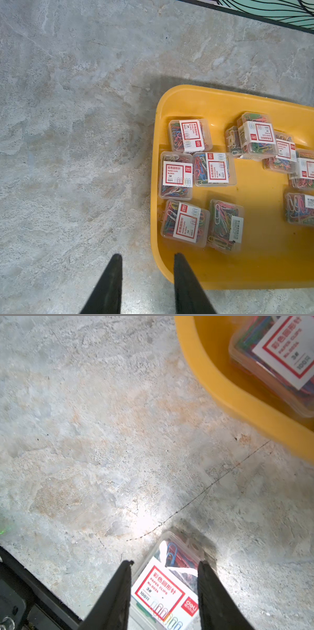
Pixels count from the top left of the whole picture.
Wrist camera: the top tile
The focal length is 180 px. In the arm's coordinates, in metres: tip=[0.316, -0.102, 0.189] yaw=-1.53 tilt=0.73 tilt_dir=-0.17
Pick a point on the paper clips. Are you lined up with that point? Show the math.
Paper clips: at (176, 175)
Going straight down, the gripper lands at: (125, 226)
Gap right in the picture: about 0.075 m
Gap up in the picture: about 0.070 m
Picture right, in the arm's axes = (cos(yaw), sin(yaw)) = (cos(-1.53), sin(-1.53)) = (0.041, -0.999)
Picture up, in the arm's axes = (-sin(yaw), cos(yaw)) = (0.999, 0.041)
Move = gap right * picture right + gap up * picture up = 0.075 * (0.041, -0.999) + 0.070 * (0.999, 0.041) = (0.073, -0.072) m
Goal = tip + move = (0.316, -0.102) + (0.073, -0.072) = (0.389, -0.174) m
Length of the move = sqrt(0.073^2 + (-0.072)^2) = 0.103 m
Lined up (within 0.02 m)? 0.103 >= 0.02, so no
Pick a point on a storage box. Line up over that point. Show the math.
Storage box: at (261, 253)
Going straight down, the gripper lands at: (125, 226)
Gap right in the picture: about 0.234 m
Gap up in the picture: about -0.047 m
Picture right, in the arm's axes = (cos(yaw), sin(yaw)) = (cos(-1.53), sin(-1.53)) = (0.041, -0.999)
Picture up, in the arm's axes = (-sin(yaw), cos(yaw)) = (0.999, 0.041)
Move = gap right * picture right + gap up * picture up = 0.234 * (0.041, -0.999) + (-0.047) * (0.999, 0.041) = (-0.037, -0.236) m
Goal = tip + move = (0.316, -0.102) + (-0.037, -0.236) = (0.279, -0.338) m
Length of the move = sqrt((-0.037)^2 + (-0.236)^2) = 0.239 m
Lined up before moving (within 0.02 m)? 0.239 >= 0.02, so no
